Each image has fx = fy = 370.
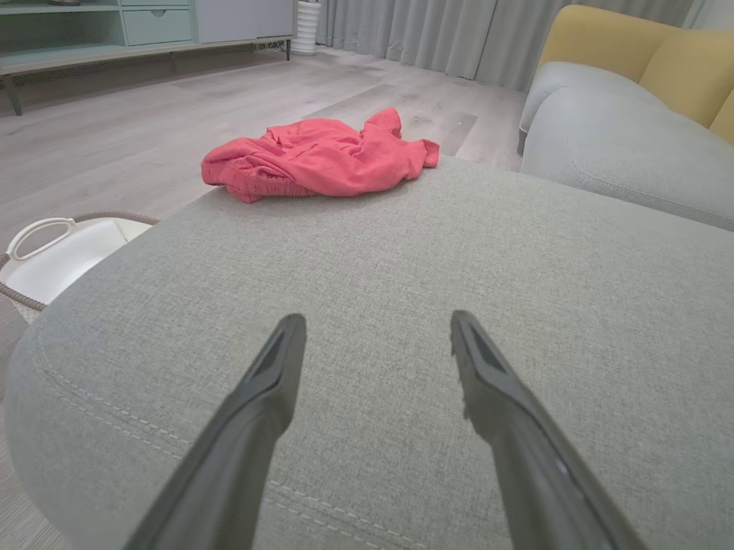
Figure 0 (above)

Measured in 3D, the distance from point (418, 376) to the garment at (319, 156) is 8.9 in.
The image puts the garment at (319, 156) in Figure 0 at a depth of 13.6 in.
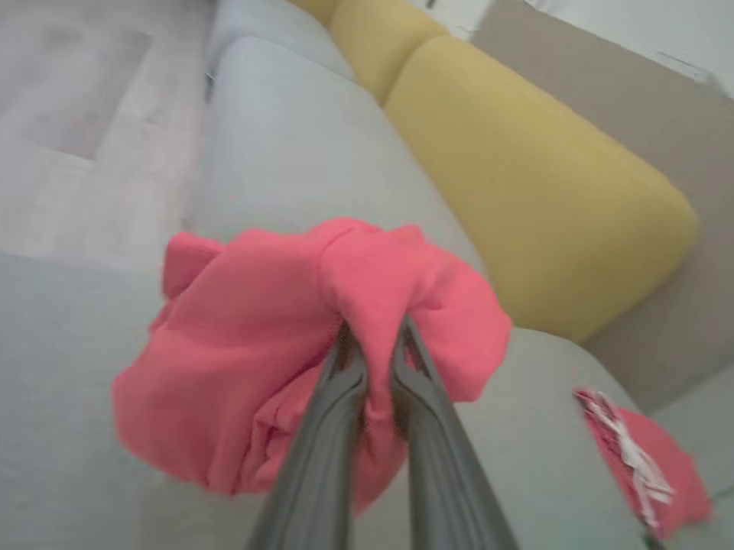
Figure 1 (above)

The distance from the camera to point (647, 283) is 32.3 in.
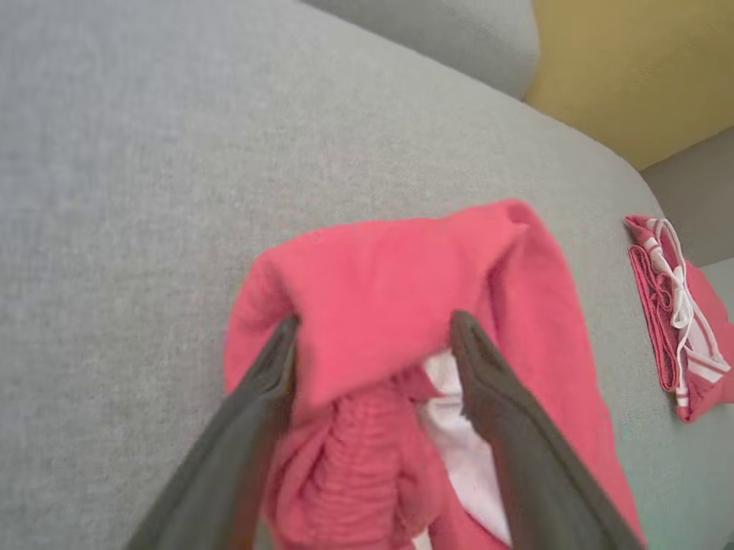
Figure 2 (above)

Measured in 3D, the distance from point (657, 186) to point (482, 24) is 20.7 in.
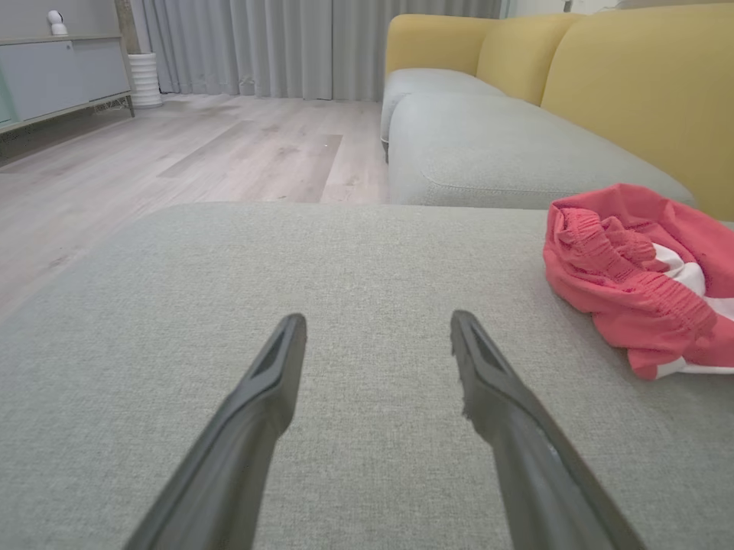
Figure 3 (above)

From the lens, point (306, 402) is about 8.5 in away.
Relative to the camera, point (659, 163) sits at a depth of 33.5 in.
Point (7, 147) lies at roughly 78.9 in from the camera.
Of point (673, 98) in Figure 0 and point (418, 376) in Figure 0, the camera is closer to point (418, 376) in Figure 0.
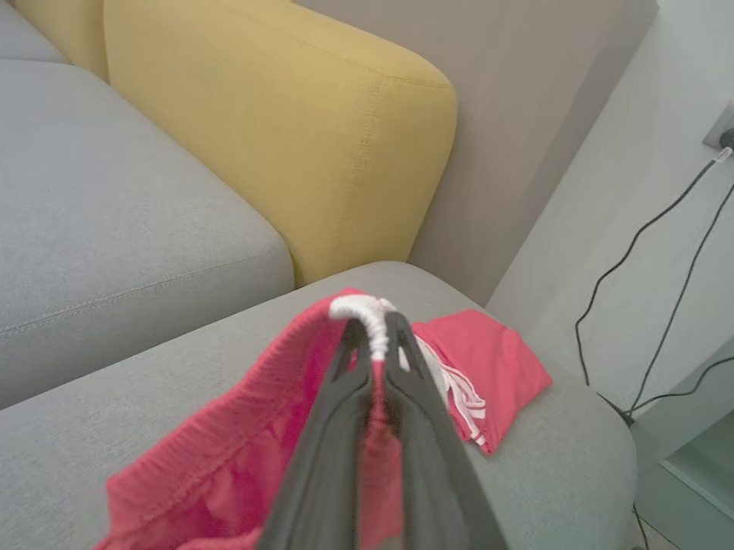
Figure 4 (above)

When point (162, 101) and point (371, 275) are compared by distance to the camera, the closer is point (371, 275).
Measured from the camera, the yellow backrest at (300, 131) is 27.5 in away.
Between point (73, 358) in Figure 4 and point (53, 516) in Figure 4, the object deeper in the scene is point (73, 358) in Figure 4.
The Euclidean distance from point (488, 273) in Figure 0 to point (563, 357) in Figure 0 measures 3.2 in.
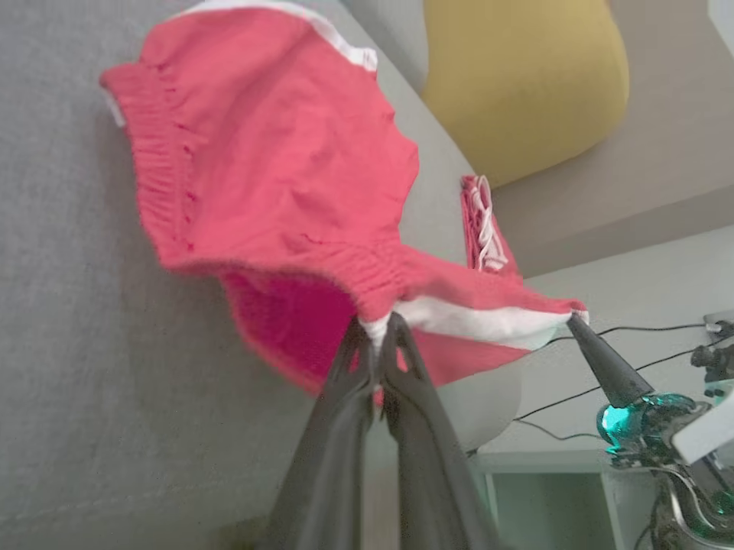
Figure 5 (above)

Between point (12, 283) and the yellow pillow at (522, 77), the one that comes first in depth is point (12, 283).
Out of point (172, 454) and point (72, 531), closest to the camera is point (72, 531).
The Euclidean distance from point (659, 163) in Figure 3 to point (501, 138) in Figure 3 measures 15.2 in.
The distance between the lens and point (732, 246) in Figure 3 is 9.8 in.
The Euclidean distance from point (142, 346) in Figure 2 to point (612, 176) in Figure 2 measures 19.8 in.
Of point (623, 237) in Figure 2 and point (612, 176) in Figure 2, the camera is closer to point (623, 237) in Figure 2.
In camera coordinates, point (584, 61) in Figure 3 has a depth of 48.8 in.
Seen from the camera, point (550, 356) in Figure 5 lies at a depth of 40.6 in.
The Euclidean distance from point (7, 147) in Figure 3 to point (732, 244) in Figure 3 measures 114.1 in.
